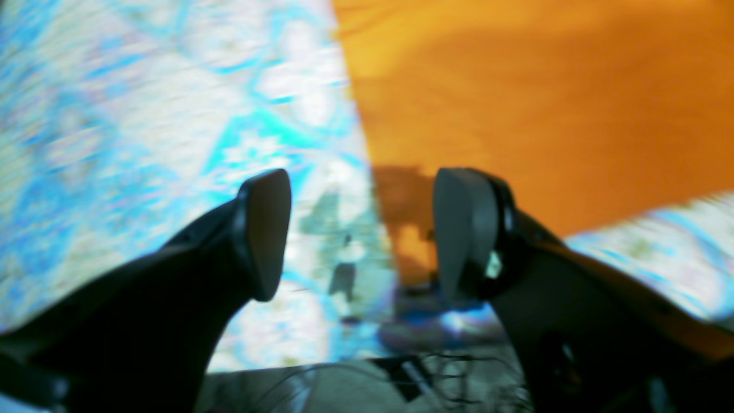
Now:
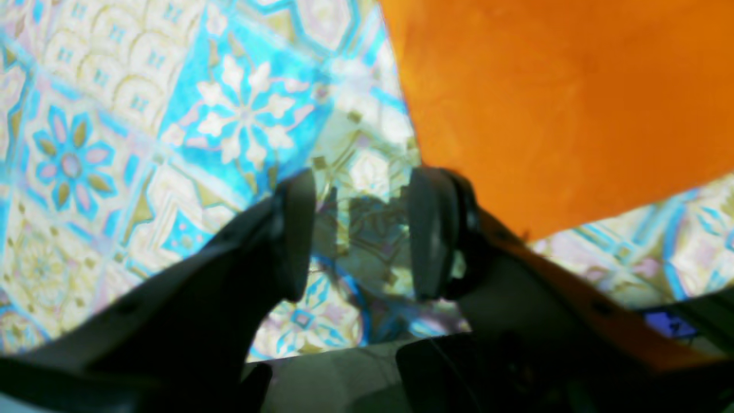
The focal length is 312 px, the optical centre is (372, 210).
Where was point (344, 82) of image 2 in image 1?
[328, 148]
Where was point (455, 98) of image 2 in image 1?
[404, 160]
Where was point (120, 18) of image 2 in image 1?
[184, 104]
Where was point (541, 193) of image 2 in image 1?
hidden
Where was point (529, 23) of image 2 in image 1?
[455, 111]
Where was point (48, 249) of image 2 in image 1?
[98, 264]
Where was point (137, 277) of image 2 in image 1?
hidden
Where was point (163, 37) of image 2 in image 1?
[210, 117]
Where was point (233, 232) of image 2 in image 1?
on the gripper
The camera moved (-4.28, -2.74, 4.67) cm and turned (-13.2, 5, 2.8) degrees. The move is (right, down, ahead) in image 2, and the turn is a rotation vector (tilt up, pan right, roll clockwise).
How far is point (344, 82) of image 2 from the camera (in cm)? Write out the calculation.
Match in image 1: (328, 148)
Lens distortion: small
Corrected for the turn = (328, 148) rotated by (13.2, -5, -2.8) degrees = (290, 70)
Parallax in x = 290 - 344 = -54 px
Pixels from centre = 290 - 372 = -82 px
Depth = (focal length * move right - pixels from centre * move ahead) / parallax = (312 * (-4.28) - (-82) * 4.67) / (-54) = (-1335.36 - (-382.94)) / (-54) = -952.42 / (-54) = 17.6 cm
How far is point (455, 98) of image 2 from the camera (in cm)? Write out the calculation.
Match in image 1: (404, 160)
Lens distortion: small
Corrected for the turn = (404, 160) rotated by (13.2, -5, -2.8) degrees = (373, 81)
Parallax in x = 373 - 455 = -82 px
Pixels from centre = 373 - 372 = 1 px
Depth = (focal length * move right - pixels from centre * move ahead) / parallax = (312 * (-4.28) - 1 * 4.67) / (-82) = (-1335.36 - 4.67) / (-82) = -1340.03 / (-82) = 16.3 cm
